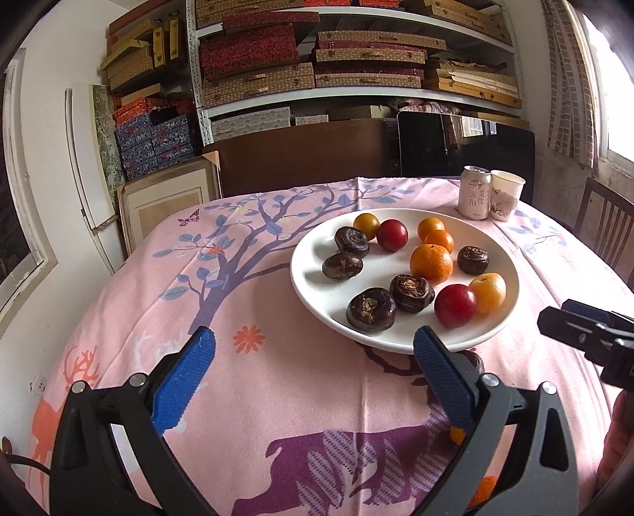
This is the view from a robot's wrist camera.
The surface at (x=353, y=215) lies at roughly 343 millimetres from the camera.
Going straight from the surface at (x=397, y=306) to the surface at (x=378, y=362) covers 57 millimetres.
The distance between the lens and the surface at (x=465, y=89) is 830 millimetres.
The straight-line distance between the surface at (x=465, y=89) and the surface at (x=217, y=418) is 1482 millimetres.
From the look of it, the surface at (x=494, y=381) is 60 millimetres from the camera.
From the viewpoint of this photo, the surface at (x=397, y=306) is 211 millimetres away.
Of the two, the surface at (x=217, y=418) and the surface at (x=149, y=138), the farther is the surface at (x=149, y=138).
